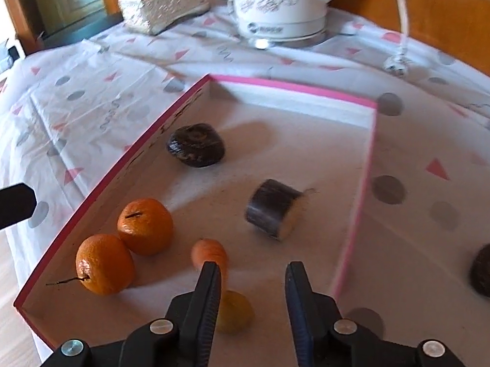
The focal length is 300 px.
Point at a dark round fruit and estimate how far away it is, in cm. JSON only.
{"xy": [198, 146], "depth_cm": 23.5}
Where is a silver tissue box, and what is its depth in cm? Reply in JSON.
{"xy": [155, 4], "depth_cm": 49.2}
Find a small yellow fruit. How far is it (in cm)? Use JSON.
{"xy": [235, 313], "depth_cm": 15.4}
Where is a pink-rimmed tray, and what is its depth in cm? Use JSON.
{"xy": [308, 138], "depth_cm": 27.1}
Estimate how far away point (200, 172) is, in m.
0.25
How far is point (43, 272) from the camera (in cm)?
17.0
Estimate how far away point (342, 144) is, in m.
0.26
